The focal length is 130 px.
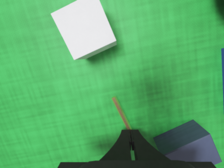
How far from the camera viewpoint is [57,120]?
147mm

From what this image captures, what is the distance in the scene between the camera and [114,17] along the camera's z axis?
0.397 feet

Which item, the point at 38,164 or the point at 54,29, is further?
the point at 38,164

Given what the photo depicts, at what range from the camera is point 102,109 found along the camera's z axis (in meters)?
0.142

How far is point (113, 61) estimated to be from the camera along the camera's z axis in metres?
0.130

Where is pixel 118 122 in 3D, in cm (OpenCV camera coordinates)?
(0.8, 4.4, 14.4)

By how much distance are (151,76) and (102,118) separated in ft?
0.235

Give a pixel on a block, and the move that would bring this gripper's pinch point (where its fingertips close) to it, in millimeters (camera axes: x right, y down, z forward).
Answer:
(188,143), offset (51, 1, -24)

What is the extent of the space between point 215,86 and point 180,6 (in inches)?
3.51

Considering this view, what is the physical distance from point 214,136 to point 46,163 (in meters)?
0.205

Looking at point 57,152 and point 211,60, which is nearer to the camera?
point 211,60

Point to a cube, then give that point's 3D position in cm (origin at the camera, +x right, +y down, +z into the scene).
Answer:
(84, 28), at (-1.9, -4.0, 9.2)

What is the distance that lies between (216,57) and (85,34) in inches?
5.10

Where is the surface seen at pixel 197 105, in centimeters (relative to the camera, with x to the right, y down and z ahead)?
(9.5, 2.4, 13.6)

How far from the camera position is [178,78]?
0.130 meters

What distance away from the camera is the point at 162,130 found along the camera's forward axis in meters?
0.144

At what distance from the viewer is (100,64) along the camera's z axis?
0.131 metres

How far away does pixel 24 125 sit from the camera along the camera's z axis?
15.0 cm

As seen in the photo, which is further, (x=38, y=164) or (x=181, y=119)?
(x=38, y=164)
